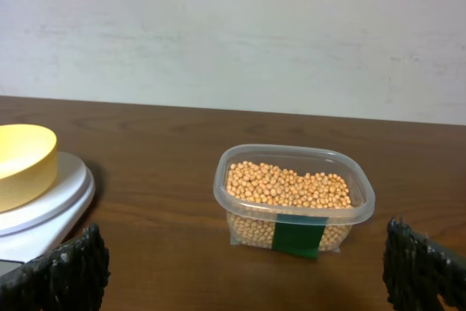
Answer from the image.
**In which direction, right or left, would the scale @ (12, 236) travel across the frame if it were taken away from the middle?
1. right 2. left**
2. left

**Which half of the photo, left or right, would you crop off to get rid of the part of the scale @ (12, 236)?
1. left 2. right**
1. left

